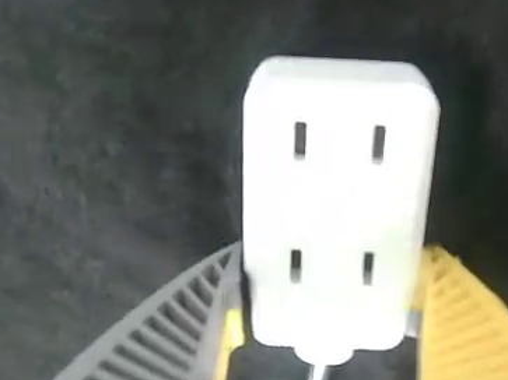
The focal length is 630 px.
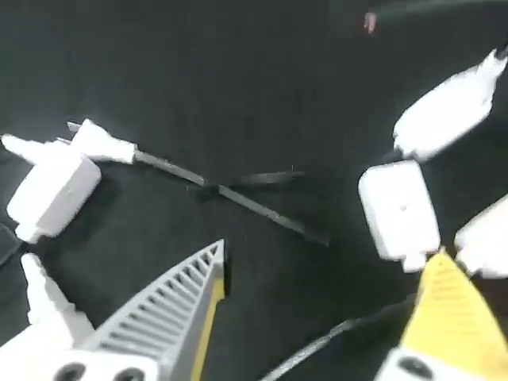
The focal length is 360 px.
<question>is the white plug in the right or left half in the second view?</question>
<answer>right</answer>
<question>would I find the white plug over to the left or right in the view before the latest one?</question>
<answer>right</answer>
